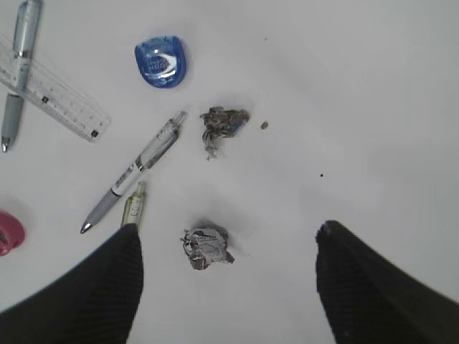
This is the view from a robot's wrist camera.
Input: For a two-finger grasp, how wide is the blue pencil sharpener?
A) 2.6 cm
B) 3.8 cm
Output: B
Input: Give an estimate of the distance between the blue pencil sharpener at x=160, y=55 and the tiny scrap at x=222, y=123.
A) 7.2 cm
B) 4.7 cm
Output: A
